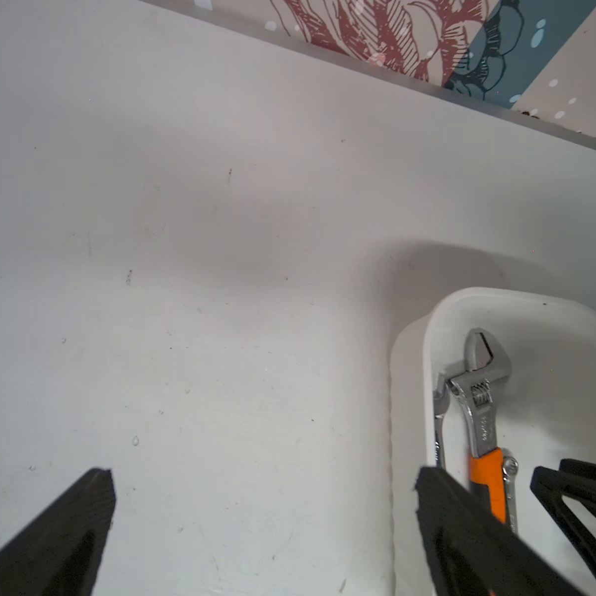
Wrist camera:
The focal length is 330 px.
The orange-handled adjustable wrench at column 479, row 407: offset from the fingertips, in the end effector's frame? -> 17.3 cm to the right / 11.4 cm down / 14.0 cm forward
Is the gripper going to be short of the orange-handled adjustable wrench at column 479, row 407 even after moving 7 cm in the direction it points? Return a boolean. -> true
